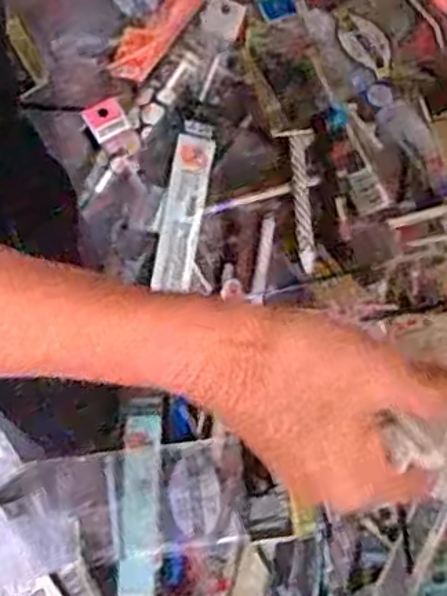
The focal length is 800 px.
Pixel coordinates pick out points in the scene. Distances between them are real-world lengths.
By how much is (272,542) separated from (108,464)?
11.0cm

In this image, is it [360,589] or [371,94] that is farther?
[371,94]

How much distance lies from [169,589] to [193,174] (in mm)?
258

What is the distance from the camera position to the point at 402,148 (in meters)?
0.541

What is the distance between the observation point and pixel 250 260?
53.2 cm

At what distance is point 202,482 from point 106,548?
0.068 metres

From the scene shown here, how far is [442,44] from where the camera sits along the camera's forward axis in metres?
0.550

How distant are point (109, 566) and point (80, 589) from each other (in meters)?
0.022

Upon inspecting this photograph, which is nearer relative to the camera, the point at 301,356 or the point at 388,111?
the point at 301,356

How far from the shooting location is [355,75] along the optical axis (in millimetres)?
546

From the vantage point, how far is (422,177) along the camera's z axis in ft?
1.755

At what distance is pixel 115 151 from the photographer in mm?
544

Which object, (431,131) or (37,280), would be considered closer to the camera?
(37,280)

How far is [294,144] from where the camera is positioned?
1.752ft

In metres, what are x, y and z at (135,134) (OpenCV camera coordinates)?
(-0.059, -0.111, 0.541)

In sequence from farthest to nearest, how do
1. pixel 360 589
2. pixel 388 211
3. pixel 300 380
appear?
pixel 388 211
pixel 360 589
pixel 300 380

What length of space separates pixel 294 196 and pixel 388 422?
0.254m

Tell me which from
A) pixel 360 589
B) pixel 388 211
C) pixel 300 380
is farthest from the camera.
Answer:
pixel 388 211

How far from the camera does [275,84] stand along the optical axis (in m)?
0.534

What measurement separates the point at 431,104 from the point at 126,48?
0.702ft

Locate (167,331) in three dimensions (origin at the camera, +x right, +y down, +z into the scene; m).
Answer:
(-0.019, 0.012, 0.283)

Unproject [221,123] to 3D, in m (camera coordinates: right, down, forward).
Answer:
(-0.001, -0.119, 0.544)

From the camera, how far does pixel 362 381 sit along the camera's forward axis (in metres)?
0.278
